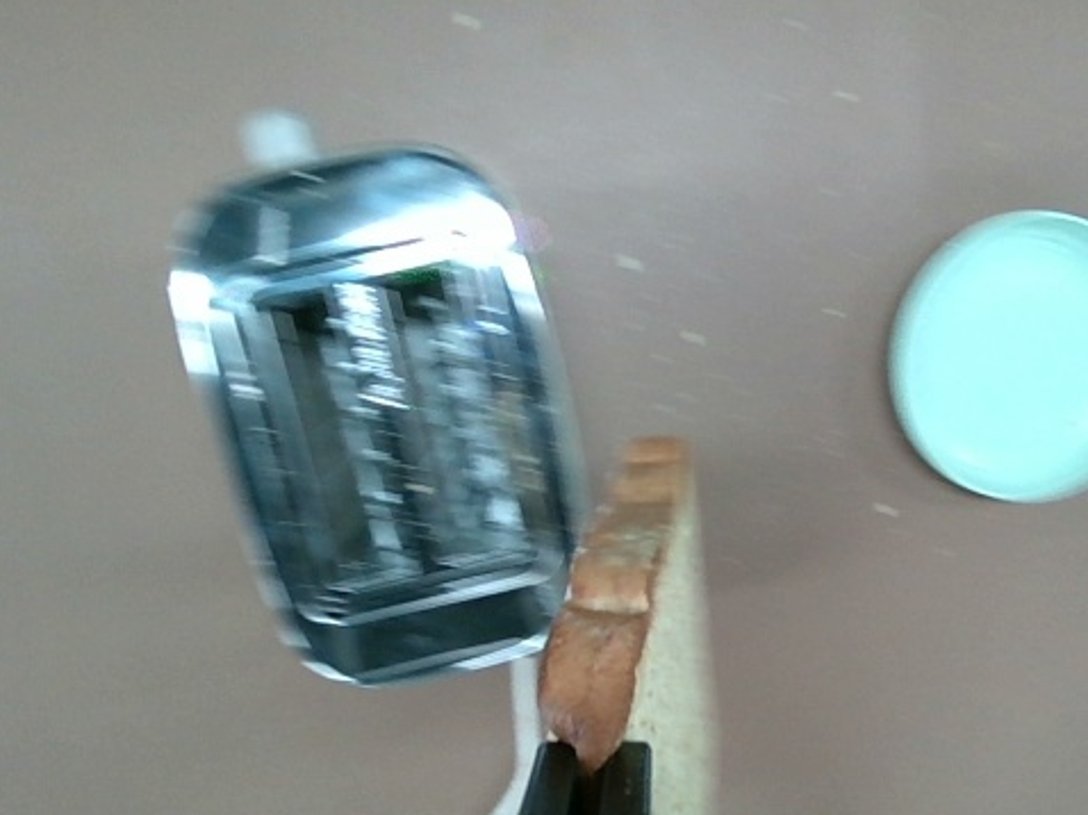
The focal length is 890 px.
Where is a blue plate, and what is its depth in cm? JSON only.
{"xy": [1032, 363], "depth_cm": 62.3}
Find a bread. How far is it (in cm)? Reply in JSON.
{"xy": [627, 659], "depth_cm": 16.4}
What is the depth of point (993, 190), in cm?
60.4
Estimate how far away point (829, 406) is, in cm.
61.6
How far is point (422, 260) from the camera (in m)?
0.394
